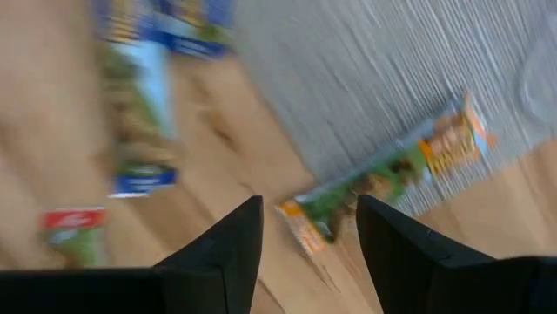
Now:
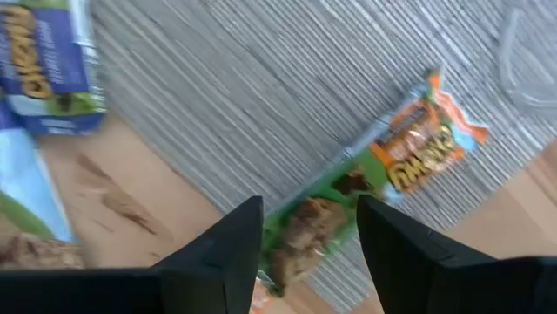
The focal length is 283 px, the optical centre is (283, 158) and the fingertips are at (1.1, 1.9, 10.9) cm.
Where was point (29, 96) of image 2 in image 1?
[179, 19]
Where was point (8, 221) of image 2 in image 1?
[137, 112]
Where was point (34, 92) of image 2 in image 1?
[184, 16]
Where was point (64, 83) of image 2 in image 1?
[210, 15]
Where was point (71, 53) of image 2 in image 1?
out of view
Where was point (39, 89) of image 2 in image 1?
[188, 14]
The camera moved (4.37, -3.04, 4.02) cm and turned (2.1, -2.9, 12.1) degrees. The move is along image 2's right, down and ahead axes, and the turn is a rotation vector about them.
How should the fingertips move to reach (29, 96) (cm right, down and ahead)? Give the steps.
Same point in image 1: (179, 19)
Lens distortion: small
Without the rotation = (179, 19) rotated by (-2.1, 2.9, -12.1) degrees = (172, 56)
Disparity in x = 172 − 29 = 143 px
Pixels from centre = 172 − 283 = -111 px
Depth = (focal length × move right − pixels from centre × move ahead) ÷ disparity = (283 × 4.37 − (-111) × 4.02) ÷ 143 = (1236.71 − (-446.22)) ÷ 143 = 1682.93 ÷ 143 = 11.8 cm
Right of the camera ≈ -10.8 cm
Down from the camera ≈ -2.6 cm
Offset = (right, down, depth) − fingertips = (-10.8, -2.6, 11.8) − (1.1, 1.9, 10.9) = (-11.9, -4.5, 0.9) cm
Between the fingers? no
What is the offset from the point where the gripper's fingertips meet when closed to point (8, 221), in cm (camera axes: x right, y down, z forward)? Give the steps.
Same point in image 1: (137, 112)
Lens distortion: small
Without the rotation = (137, 112) rotated by (-2.1, 2.9, -12.1) degrees = (150, 153)
Disparity in x = 150 − 8 = 142 px
Pixels from centre = 150 − 283 = -133 px
Depth = (focal length × move right − pixels from centre × move ahead) ÷ disparity = (283 × 4.37 − (-133) × 4.02) ÷ 142 = (1236.71 − (-534.66)) ÷ 142 = 1771.37 ÷ 142 = 12.5 cm
Right of the camera ≈ -12.3 cm
Down from the camera ≈ 2.8 cm
Offset = (right, down, depth) − fingertips = (-12.3, 2.8, 12.5) − (1.1, 1.9, 10.9) = (-13.4, 0.9, 1.6) cm
Between the fingers? no
